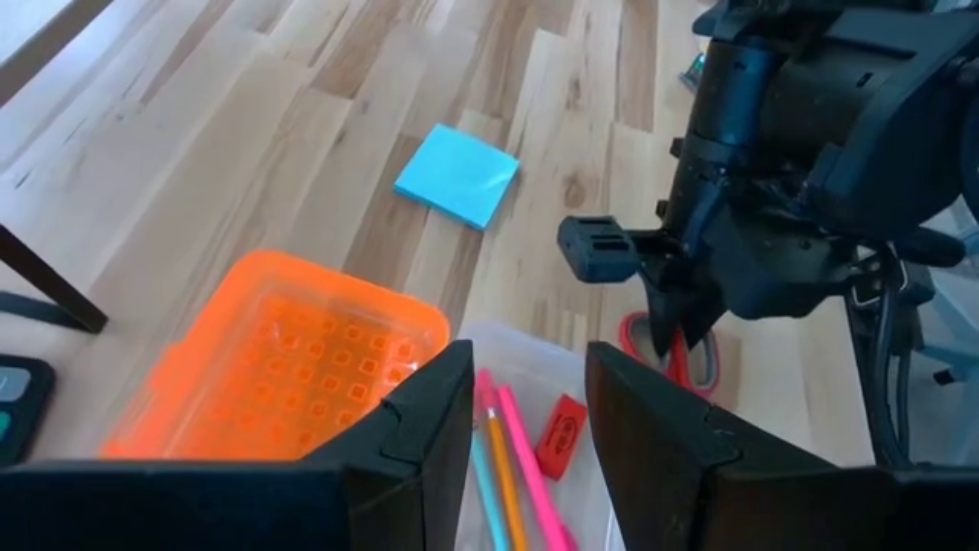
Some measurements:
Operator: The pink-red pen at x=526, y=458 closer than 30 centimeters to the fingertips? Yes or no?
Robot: Yes
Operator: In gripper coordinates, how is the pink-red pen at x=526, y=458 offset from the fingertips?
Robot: 1.0 centimeters to the right, then 14.7 centimeters down, then 14.7 centimeters forward
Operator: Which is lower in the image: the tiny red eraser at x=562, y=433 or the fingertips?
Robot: The tiny red eraser at x=562, y=433
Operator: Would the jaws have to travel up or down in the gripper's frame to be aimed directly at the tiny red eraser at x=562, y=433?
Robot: Down
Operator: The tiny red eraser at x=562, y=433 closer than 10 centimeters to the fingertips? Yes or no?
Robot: No
